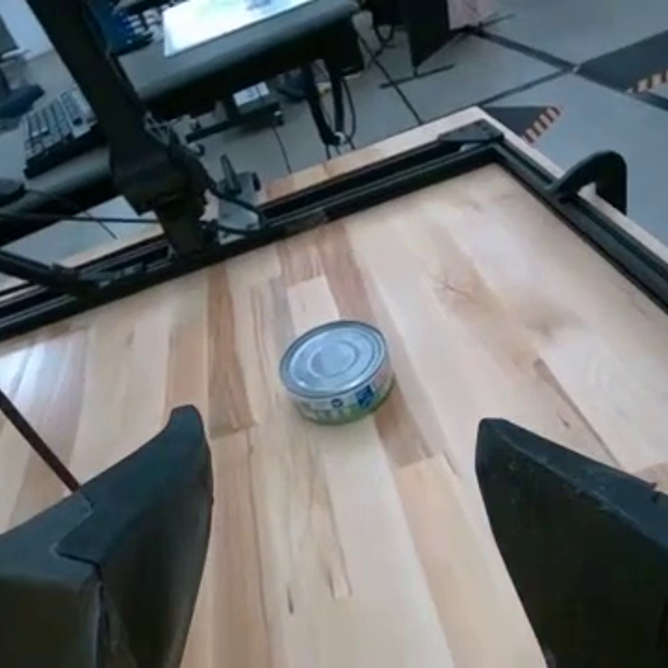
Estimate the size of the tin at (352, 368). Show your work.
Actual span ≈ 8.0 cm
Edges: (286, 385), (389, 359)
Span in the image = √((389 - 286)² + (385 - 359)²) = 106 px
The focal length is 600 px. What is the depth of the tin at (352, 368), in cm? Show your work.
Depth = focal length · actual span / span in the image = 600 · 8.0 / 106 = 45.3 cm
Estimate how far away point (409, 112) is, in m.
3.192
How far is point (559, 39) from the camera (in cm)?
328.6
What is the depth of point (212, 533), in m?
0.418
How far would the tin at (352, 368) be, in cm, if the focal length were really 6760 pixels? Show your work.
Depth = focal length · actual span / span in the image = 6760 · 8.0 / 106 = 510.2 cm
